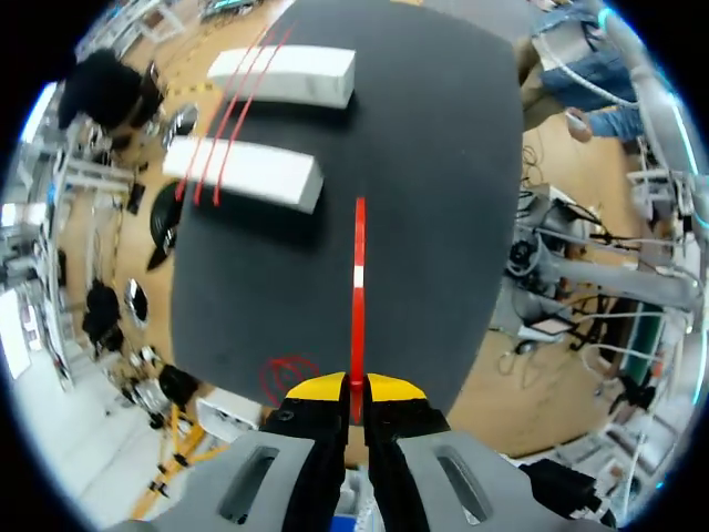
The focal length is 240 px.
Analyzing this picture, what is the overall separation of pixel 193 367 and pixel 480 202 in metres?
0.732

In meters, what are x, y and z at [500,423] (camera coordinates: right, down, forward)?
(1.135, 1.213, 1.356)

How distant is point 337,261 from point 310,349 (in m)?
0.177

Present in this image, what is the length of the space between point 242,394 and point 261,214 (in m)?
0.394

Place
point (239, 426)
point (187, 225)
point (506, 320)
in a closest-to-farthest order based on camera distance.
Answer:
point (187, 225), point (506, 320), point (239, 426)

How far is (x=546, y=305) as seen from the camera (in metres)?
0.869

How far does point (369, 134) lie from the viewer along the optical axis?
1.256 feet

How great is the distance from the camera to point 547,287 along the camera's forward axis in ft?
3.246

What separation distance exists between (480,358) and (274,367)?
1299 mm

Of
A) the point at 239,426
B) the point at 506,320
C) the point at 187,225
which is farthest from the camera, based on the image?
the point at 239,426

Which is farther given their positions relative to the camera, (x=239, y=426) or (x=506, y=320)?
(x=239, y=426)

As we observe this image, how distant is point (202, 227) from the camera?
390mm

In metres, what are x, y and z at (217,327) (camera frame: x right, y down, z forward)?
(-0.295, 0.111, 0.415)

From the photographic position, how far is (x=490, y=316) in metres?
0.432

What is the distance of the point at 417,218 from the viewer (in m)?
0.405

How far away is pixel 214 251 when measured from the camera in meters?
0.397

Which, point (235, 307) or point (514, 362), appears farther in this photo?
point (514, 362)

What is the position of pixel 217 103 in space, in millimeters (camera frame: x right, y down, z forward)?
(-942, -1131, 1027)

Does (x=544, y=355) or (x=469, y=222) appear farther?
(x=544, y=355)

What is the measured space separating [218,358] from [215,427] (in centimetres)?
134.4

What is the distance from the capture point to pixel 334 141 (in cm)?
38.2

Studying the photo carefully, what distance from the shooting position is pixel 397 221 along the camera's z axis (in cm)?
40.5

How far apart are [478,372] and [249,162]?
1.575m
